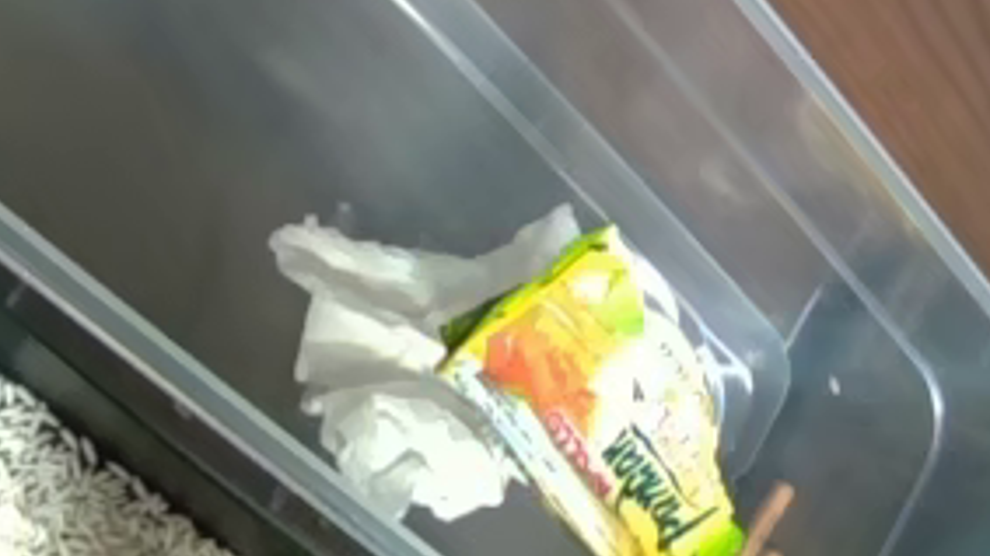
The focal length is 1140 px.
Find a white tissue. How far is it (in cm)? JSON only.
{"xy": [414, 456], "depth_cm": 26.5}
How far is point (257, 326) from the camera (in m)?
0.287
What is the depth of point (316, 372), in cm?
27.3
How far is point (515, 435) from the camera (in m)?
0.275
